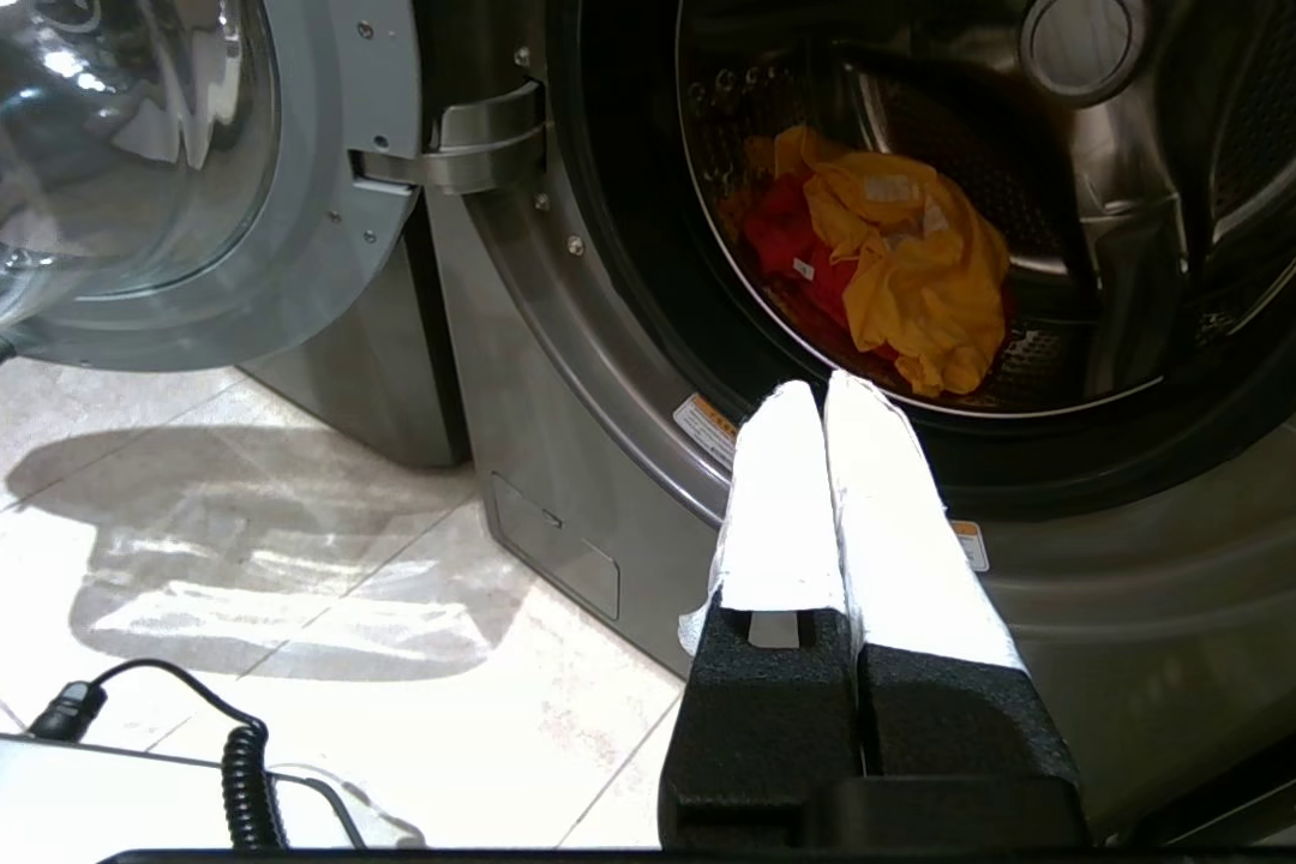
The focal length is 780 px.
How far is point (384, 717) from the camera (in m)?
0.720
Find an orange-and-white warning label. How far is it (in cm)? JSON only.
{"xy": [708, 427], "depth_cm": 55.8}
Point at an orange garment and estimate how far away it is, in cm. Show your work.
Pixel: (900, 223)
Opposite edges: (863, 151), (974, 389)
Size in pixels = sqrt((974 - 863)^2 + (389 - 151)^2) = 263 px
Real size ≈ 24.9 cm
Distance from the camera = focal length * real size / size in pixels = 780 * 24.9 / 263 = 73.8 cm
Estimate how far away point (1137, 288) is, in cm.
73.8
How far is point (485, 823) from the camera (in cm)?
67.4
